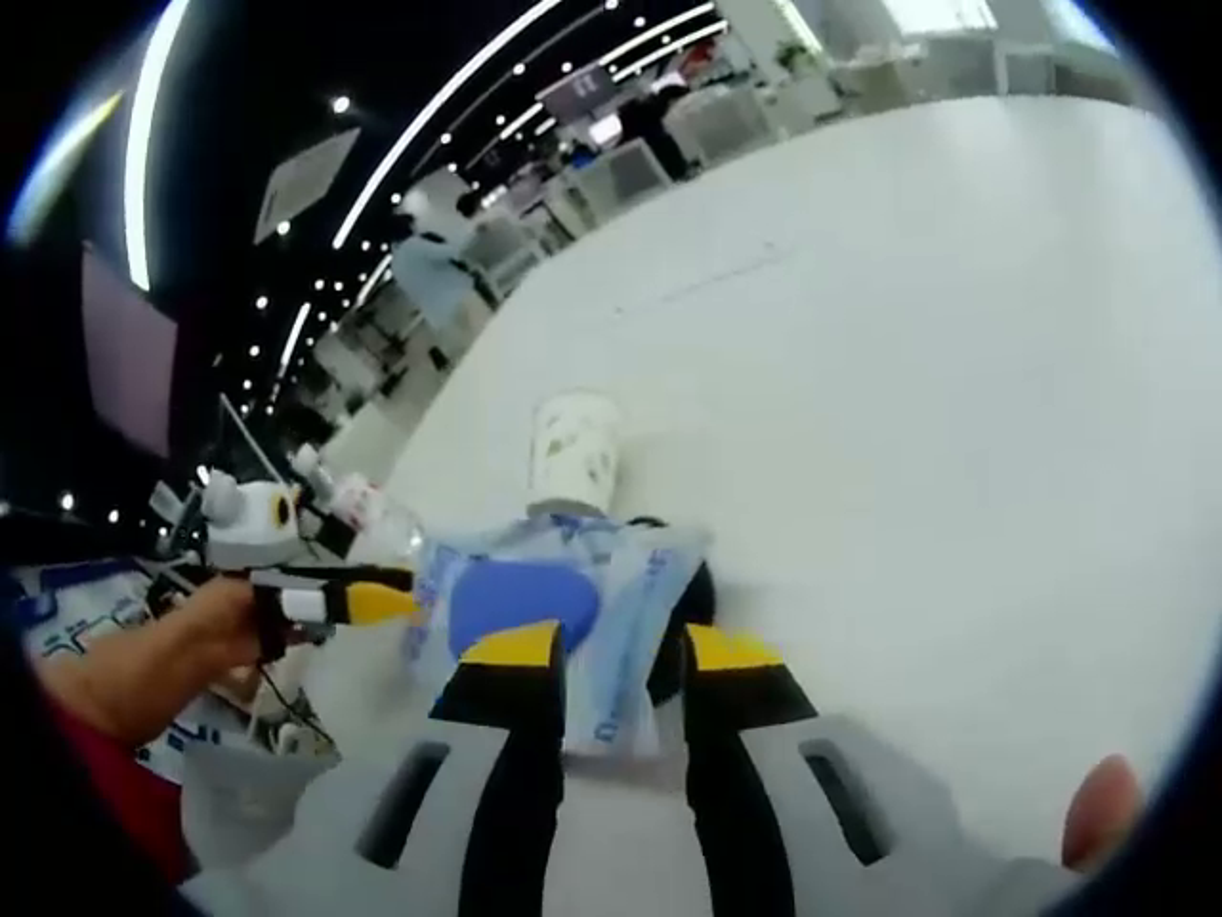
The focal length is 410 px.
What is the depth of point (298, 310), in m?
3.783
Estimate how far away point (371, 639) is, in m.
0.364
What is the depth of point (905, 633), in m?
0.121
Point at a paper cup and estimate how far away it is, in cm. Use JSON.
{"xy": [575, 447], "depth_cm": 25.0}
